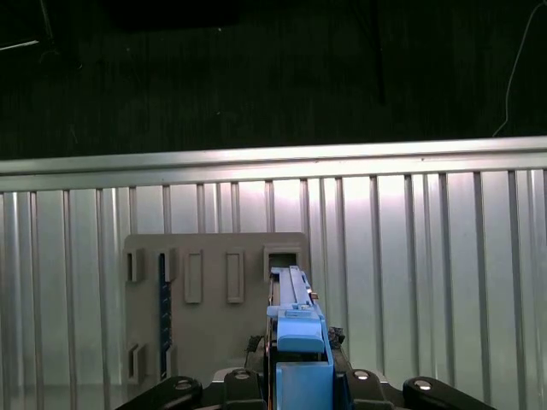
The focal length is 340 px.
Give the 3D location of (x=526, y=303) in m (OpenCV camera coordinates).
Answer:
(0.288, 0.108, 0.380)

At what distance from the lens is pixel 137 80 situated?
1.214m

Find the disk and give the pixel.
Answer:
(297, 320)

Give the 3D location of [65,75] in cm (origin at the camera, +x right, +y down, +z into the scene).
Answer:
(-76.4, -48.9, 122.7)

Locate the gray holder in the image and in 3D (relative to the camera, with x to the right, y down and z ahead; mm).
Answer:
(214,308), at (-65, 112, 377)

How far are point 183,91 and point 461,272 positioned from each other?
1.101m

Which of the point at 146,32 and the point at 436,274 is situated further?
the point at 146,32

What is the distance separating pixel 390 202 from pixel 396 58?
1008 mm

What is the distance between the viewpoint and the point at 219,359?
1.236 feet

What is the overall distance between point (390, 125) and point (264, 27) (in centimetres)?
56.7

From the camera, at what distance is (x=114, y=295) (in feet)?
1.273

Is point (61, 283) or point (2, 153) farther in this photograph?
point (2, 153)

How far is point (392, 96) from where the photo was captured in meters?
1.187

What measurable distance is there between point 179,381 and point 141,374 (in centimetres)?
31.0

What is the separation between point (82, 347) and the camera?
388 mm

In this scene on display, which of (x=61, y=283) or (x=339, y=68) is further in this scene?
(x=339, y=68)

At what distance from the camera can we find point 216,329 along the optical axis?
1.236 feet

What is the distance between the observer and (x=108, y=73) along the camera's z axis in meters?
1.219

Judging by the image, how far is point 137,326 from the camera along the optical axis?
38.0 centimetres
